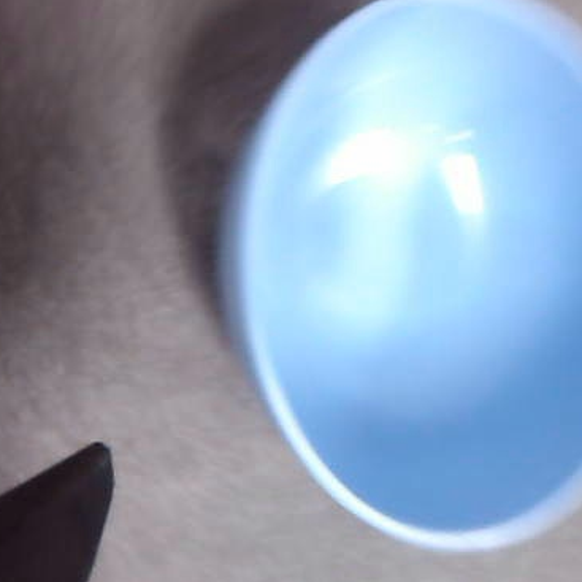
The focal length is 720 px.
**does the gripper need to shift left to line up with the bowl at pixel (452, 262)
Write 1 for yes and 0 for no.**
0

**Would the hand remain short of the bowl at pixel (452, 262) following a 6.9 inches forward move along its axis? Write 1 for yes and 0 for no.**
0

